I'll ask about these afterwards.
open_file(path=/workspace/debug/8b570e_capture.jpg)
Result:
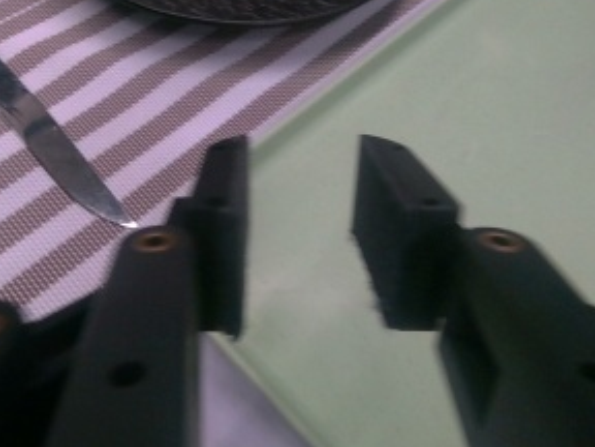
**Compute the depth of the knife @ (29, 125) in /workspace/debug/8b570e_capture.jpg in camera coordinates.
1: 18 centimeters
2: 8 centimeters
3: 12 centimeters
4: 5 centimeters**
1

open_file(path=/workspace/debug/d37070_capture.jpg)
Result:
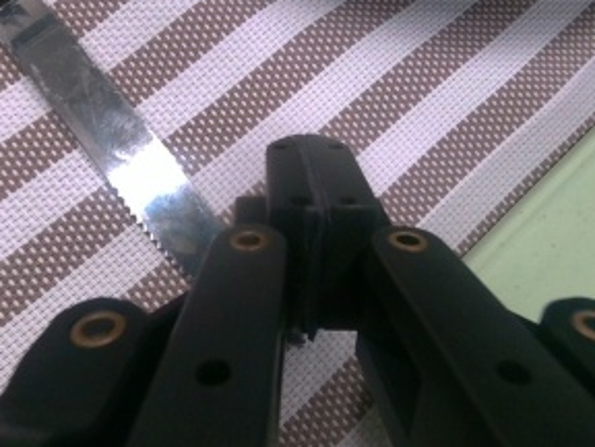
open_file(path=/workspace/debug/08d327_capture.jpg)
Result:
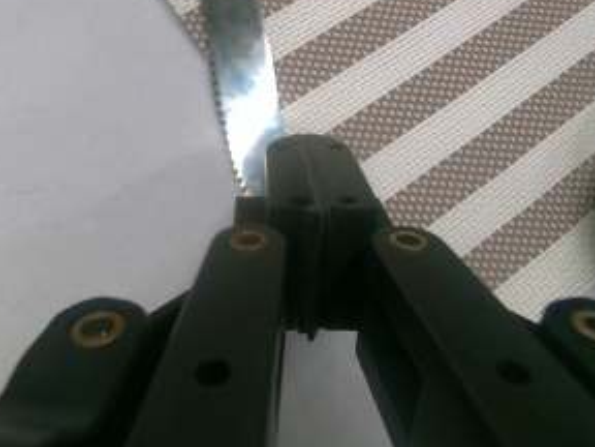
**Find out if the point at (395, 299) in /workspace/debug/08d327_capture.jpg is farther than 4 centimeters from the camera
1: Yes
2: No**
1

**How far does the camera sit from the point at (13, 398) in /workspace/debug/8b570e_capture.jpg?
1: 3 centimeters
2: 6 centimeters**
2

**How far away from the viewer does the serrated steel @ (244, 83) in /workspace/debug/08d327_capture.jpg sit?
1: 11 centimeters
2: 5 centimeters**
1

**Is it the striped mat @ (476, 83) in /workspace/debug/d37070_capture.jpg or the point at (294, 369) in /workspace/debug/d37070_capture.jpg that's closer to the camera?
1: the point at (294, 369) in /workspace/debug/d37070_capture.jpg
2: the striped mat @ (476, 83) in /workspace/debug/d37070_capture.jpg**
1

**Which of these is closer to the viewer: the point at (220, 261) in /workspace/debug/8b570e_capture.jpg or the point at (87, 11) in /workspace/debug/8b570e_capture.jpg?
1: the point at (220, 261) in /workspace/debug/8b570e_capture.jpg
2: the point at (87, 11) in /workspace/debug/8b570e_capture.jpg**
1

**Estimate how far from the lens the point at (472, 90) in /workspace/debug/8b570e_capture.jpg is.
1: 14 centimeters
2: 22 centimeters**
2

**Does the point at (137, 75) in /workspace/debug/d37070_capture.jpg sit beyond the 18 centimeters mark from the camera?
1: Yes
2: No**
2

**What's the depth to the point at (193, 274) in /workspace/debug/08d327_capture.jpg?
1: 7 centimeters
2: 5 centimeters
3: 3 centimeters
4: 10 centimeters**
4

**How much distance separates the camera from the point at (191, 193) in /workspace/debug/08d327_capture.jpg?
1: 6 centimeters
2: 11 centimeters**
2

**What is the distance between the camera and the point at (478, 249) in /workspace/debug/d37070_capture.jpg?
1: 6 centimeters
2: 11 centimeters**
2

